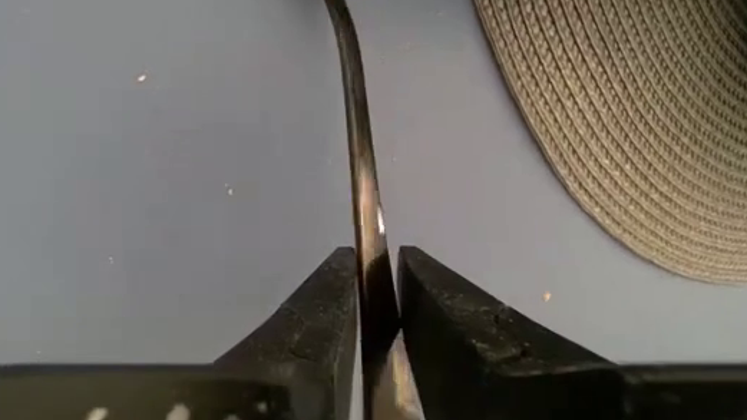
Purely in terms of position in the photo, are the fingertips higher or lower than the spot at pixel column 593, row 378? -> higher
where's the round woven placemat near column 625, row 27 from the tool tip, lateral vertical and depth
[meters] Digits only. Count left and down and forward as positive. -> [-0.092, -0.054, +0.074]
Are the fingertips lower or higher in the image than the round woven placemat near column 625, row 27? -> lower
